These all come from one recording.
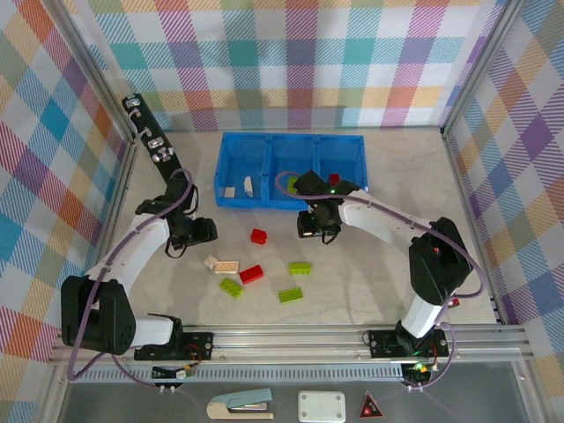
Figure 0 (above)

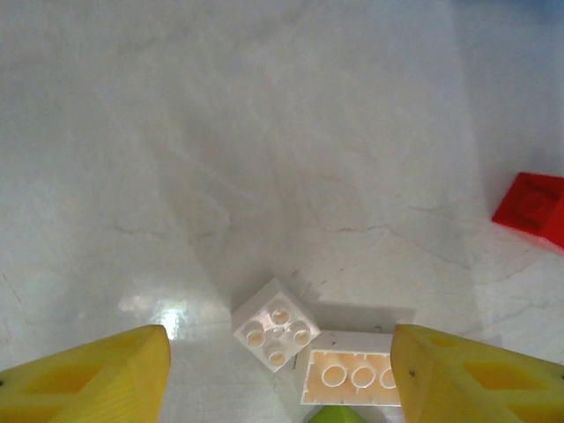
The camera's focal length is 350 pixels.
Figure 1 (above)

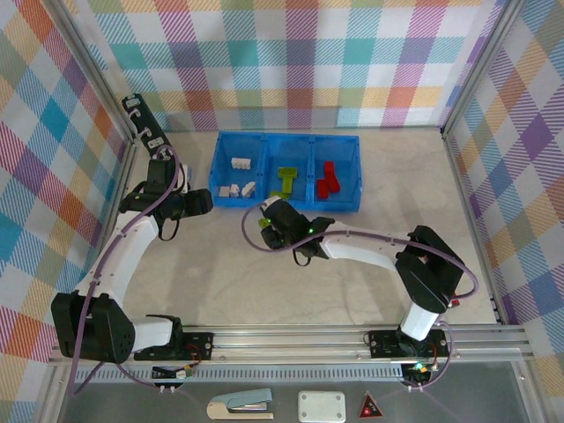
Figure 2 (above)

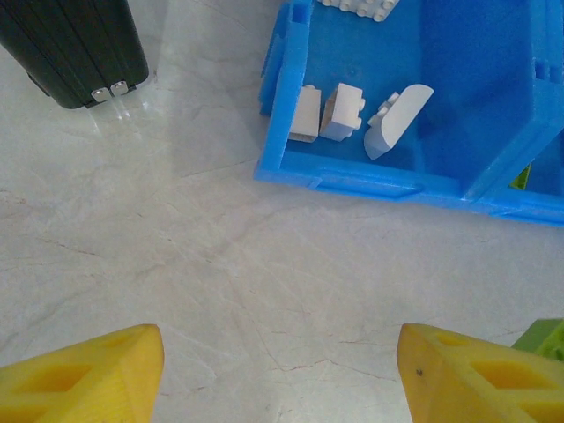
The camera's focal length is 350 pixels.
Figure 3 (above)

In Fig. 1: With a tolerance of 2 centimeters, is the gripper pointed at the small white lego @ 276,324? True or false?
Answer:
false
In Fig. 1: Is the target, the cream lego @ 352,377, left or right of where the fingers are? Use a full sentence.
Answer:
Compared with the jaws, the cream lego @ 352,377 is off to the right.
